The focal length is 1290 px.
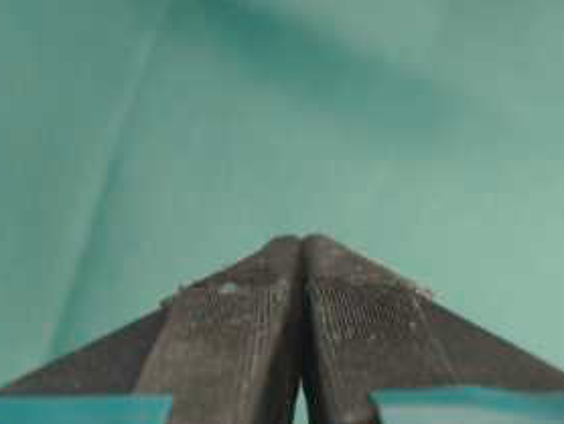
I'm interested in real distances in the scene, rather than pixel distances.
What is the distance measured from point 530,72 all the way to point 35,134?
0.13m

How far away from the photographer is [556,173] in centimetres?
32.7

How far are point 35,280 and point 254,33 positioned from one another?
0.09 m

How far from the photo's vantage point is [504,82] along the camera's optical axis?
12.80 inches

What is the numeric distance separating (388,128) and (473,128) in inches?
0.85

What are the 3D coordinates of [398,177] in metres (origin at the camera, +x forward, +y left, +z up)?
(0.328, -0.030, 0.009)

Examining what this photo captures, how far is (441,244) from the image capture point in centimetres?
32.9

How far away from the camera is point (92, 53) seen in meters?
0.33

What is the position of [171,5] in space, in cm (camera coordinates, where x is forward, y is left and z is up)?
(32.6, 2.8, 5.2)

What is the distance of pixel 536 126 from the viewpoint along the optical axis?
32.6 centimetres

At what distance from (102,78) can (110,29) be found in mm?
12

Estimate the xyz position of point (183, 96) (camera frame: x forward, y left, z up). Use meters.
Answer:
(0.328, 0.025, 0.029)

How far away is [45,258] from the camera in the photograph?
33.2cm

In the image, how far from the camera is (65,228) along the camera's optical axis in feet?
1.09

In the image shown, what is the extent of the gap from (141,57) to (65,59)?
0.02 metres

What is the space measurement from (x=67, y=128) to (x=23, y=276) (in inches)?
1.58

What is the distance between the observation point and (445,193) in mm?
328

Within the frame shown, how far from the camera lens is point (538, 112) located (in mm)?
326
